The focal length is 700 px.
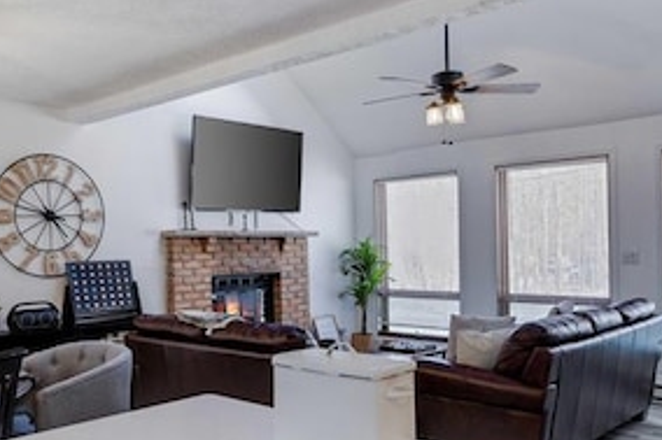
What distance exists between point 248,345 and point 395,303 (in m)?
4.43

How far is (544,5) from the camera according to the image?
18.0ft

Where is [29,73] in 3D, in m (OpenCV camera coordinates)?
(-1.95, -0.94, 4.35)

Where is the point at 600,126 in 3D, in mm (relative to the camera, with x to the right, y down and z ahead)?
(2462, -850, 6800)

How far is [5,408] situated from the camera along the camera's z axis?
252cm

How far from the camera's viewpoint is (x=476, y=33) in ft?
19.4

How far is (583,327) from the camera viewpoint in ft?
13.1

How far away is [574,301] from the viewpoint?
266 inches

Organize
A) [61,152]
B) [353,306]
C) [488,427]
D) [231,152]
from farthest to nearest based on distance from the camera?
[353,306], [231,152], [61,152], [488,427]

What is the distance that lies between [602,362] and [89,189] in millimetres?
4017

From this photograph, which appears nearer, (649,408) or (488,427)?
(488,427)

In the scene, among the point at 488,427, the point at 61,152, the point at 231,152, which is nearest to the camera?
the point at 488,427

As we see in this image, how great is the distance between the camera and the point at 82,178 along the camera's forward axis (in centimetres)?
561

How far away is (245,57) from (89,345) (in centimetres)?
190

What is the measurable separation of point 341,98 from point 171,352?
13.0 feet

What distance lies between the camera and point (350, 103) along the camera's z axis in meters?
7.57

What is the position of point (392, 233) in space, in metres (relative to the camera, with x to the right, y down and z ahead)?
(0.69, 0.18, 8.33)

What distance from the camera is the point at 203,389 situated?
427 centimetres

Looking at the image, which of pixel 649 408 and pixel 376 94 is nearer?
pixel 649 408

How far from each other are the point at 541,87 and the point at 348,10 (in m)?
3.46

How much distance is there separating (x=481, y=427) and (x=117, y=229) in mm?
3606

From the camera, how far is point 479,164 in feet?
24.6

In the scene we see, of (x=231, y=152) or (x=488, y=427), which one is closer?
(x=488, y=427)
